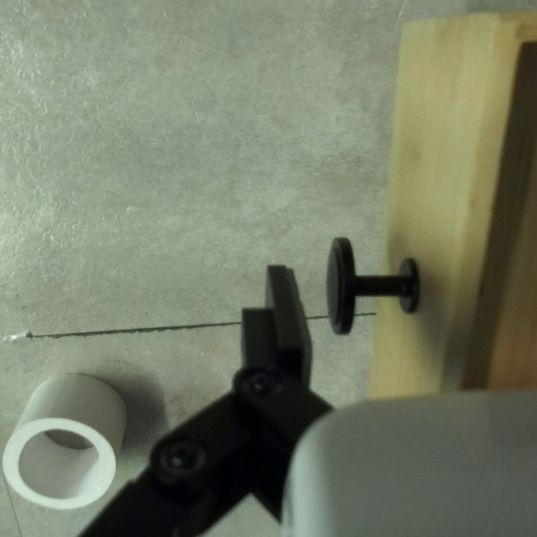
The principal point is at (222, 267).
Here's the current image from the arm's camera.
Input: Determine the 3D coordinates of the black knob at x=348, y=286 in the camera frame, defined as x right, y up, z backward, and express them in millimeters.
Output: (36, -5, -155)
Input: Relative to the camera, where is the hollow white cylinder? Axes are x right, y up, z backward; units are millimeters.
Output: (-98, -124, -317)
